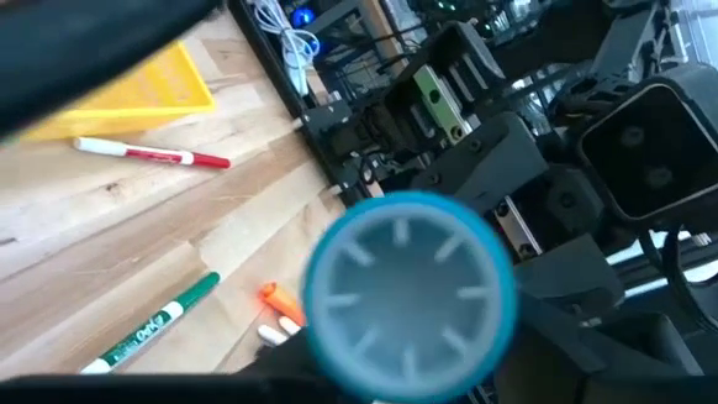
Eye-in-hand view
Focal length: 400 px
[INFO] the green marker near <174, 309> separation from fingertips (cm): 23
[INFO] end effector lateral offset to the pink marker near <86, 143> (cm; positive means right): -22
[INFO] Tool tip up/down in camera frame to the pink marker near <86, 143>: up
[INFO] jaw tips to the pink marker near <86, 143> forward along the approach axis (cm): 17
